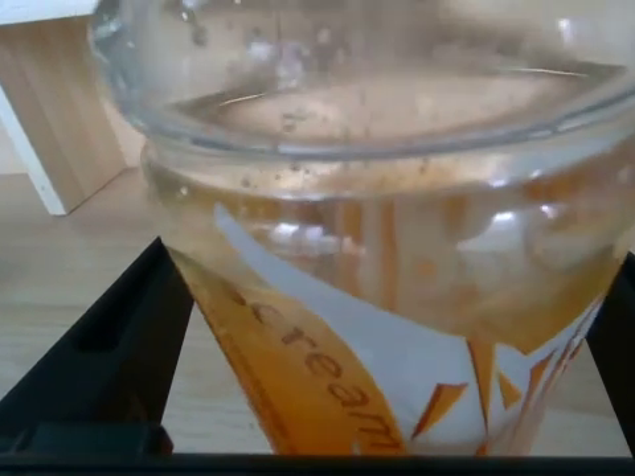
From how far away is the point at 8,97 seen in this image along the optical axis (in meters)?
0.366

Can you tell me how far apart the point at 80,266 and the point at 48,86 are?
0.183 m

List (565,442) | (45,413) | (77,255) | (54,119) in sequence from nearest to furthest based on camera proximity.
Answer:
(45,413)
(565,442)
(77,255)
(54,119)

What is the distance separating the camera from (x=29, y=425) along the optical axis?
0.068 metres

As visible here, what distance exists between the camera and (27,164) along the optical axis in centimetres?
39.1

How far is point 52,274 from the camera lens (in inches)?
12.61

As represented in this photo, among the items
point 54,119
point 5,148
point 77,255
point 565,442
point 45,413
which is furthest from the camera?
point 5,148

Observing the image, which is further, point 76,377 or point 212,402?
point 212,402

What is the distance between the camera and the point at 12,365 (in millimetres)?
247

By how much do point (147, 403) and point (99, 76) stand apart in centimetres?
41.9

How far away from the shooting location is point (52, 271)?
0.324 meters

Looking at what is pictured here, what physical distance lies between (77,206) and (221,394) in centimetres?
29.5

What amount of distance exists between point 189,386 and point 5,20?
11.62 inches

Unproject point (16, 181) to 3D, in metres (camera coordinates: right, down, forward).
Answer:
(-0.318, -0.060, 0.494)

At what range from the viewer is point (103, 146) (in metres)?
0.455

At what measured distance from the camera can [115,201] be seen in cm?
41.1

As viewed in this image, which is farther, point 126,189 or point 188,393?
point 126,189

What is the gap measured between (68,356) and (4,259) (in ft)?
1.095

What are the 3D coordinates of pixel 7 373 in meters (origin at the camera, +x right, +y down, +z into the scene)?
(-0.161, 0.071, 0.243)

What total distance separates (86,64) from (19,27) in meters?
0.062

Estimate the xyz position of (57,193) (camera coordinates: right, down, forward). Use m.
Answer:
(-0.226, -0.039, 0.404)

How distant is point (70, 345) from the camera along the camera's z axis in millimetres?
82

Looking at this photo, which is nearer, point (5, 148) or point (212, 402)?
point (212, 402)
